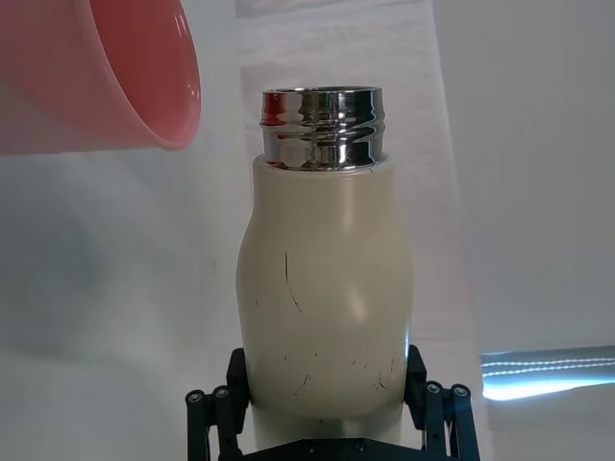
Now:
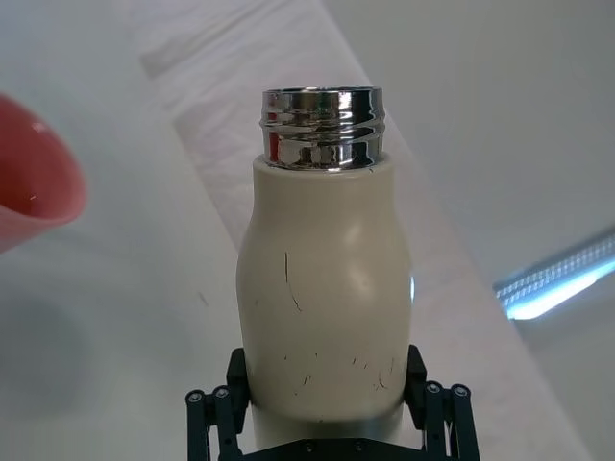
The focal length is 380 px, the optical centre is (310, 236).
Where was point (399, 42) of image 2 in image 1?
[489, 88]
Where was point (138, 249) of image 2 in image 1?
[178, 192]
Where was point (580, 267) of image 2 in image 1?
[563, 370]
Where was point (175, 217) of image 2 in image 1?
[216, 171]
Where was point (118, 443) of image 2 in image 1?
[101, 411]
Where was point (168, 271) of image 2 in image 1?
[196, 226]
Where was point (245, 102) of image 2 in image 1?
[320, 82]
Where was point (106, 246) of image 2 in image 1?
[151, 177]
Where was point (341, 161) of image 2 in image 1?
moved
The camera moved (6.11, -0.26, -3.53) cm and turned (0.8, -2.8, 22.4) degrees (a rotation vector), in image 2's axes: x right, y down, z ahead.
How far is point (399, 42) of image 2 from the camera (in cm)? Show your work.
Match in image 1: (489, 88)
Lens distortion: small
Corrected for the turn = (489, 88) rotated by (-0.8, 2.8, -22.4) degrees = (440, 30)
Parallax in x = 440 − 399 = 41 px
Pixels from centre = 440 − 310 = 130 px
Depth = (focal length × move right − pixels from centre × move ahead) ÷ parallax = (380 × 6.11 − 130 × (-3.53)) ÷ 41 = (2321.8 − (-458.9)) ÷ 41 = 2780.7 ÷ 41 = 67.8 cm
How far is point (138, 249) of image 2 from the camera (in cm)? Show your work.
Match in image 1: (178, 192)
Lens distortion: small
Corrected for the turn = (178, 192) rotated by (-0.8, 2.8, -22.4) degrees = (192, 247)
Parallax in x = 192 − 138 = 54 px
Pixels from centre = 192 − 310 = -118 px
Depth = (focal length × move right − pixels from centre × move ahead) ÷ parallax = (380 × 6.11 − (-118) × (-3.53)) ÷ 54 = (2321.8 − 416.54) ÷ 54 = 1905.26 ÷ 54 = 35.3 cm
